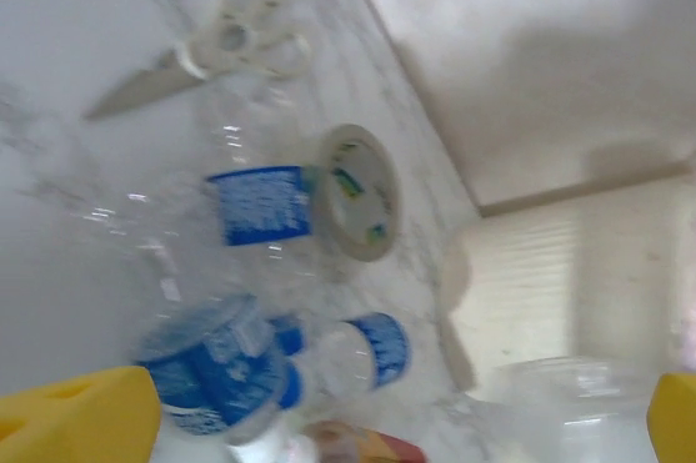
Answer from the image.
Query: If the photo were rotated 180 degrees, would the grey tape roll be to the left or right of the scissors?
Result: Left.
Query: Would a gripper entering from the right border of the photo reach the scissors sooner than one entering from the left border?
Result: No.
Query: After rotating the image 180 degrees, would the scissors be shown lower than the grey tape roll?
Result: Yes.
